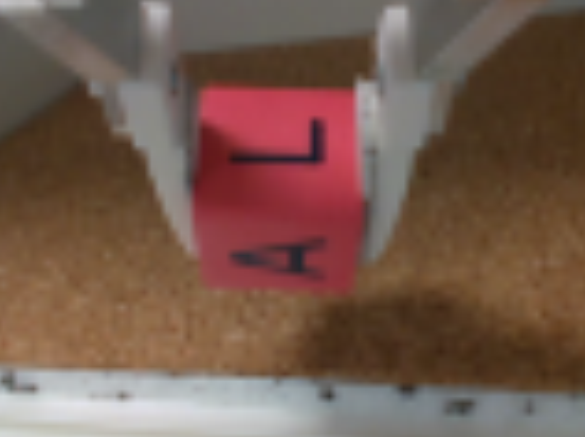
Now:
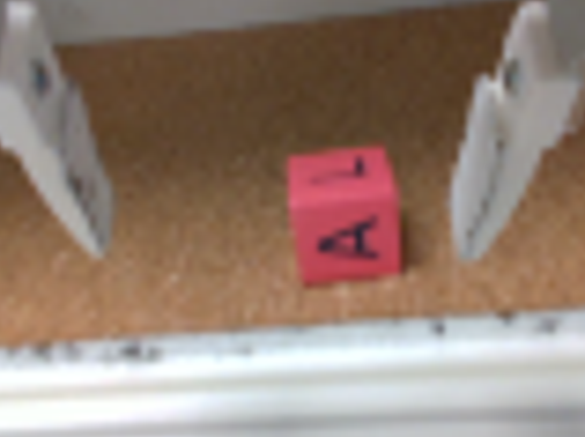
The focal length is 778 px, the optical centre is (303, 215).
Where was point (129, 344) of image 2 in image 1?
[5, 373]
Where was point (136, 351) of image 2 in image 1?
[10, 381]
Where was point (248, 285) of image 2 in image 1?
[146, 317]
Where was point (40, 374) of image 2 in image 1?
out of view
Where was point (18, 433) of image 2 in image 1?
out of view
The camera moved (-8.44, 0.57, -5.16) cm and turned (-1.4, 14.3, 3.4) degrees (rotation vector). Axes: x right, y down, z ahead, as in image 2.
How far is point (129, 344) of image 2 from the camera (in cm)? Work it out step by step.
Match in image 1: (5, 373)
Lens distortion: small
Without the rotation = (5, 373) rotated by (1.4, -14.3, -3.4) degrees = (-233, 400)
Parallax in x = -233 - 129 = -362 px
Pixels from centre = -233 - 303 = -536 px
Depth = (focal length * move right - pixels from centre * move ahead) / parallax = (778 * (-8.44) - (-536) * (-5.16)) / (-362) = (-6566.32 - 2765.76) / (-362) = -9332.08 / (-362) = 25.8 cm
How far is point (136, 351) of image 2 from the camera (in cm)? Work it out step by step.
Match in image 1: (10, 381)
Lens distortion: small
Without the rotation = (10, 381) rotated by (1.4, -14.3, -3.4) degrees = (-226, 408)
Parallax in x = -226 - 136 = -362 px
Pixels from centre = -226 - 303 = -529 px
Depth = (focal length * move right - pixels from centre * move ahead) / parallax = (778 * (-8.44) - (-529) * (-5.16)) / (-362) = (-6566.32 - 2729.64) / (-362) = -9295.96 / (-362) = 25.7 cm
